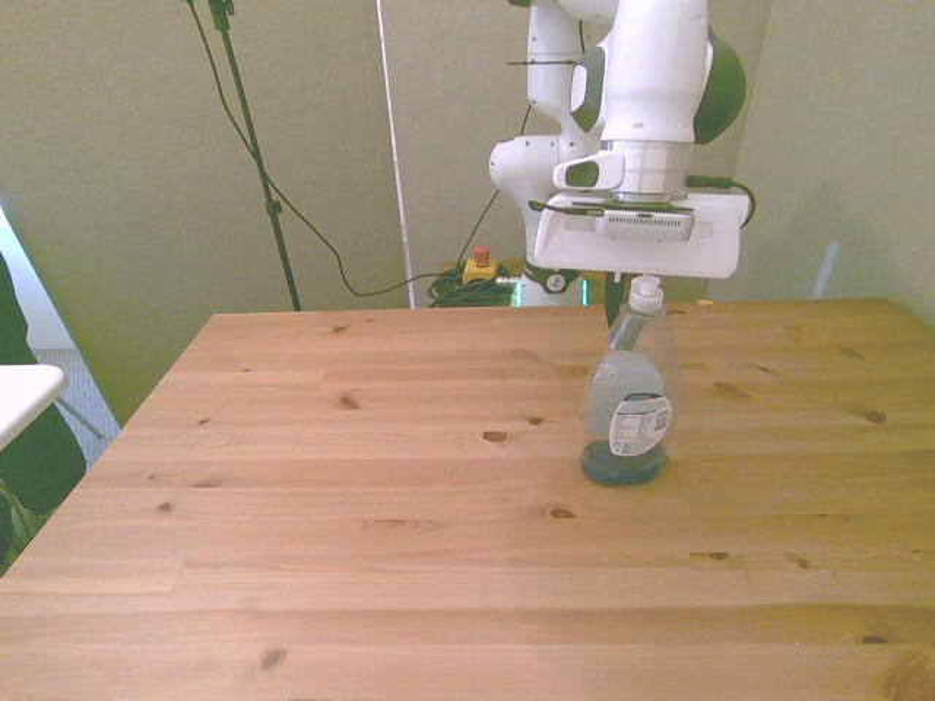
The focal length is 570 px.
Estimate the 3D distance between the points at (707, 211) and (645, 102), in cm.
11.9
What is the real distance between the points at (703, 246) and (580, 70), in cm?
21.3
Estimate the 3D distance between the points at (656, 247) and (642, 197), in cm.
5.3
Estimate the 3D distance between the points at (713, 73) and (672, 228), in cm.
16.7
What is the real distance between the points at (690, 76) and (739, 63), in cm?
13.3
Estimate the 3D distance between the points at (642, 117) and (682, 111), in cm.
3.6
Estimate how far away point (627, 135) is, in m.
0.518
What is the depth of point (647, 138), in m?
0.510
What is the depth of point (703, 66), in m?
0.503
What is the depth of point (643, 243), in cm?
56.5
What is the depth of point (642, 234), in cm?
56.3
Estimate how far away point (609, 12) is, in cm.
70.4
